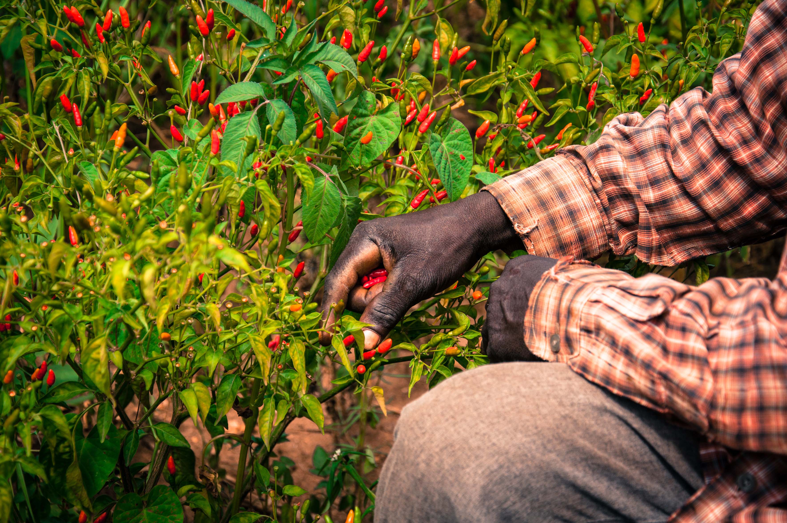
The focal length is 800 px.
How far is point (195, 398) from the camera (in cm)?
63.6
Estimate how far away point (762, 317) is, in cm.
52.6
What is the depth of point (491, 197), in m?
0.76
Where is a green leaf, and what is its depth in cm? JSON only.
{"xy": [452, 157], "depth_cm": 73.7}
